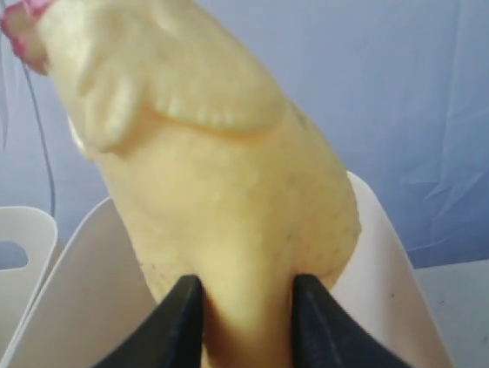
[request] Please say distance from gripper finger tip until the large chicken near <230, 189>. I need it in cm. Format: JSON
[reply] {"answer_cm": 3.9}
